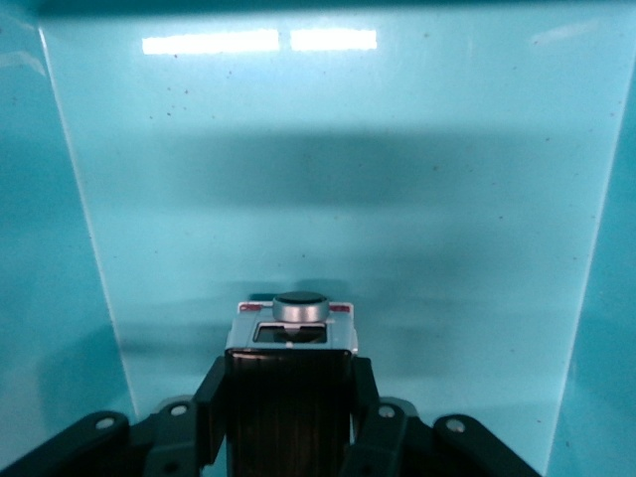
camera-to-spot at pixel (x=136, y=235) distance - 16 cm
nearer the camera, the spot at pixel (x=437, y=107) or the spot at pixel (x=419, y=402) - the spot at pixel (x=437, y=107)
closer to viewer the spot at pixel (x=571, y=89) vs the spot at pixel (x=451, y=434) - the spot at pixel (x=451, y=434)
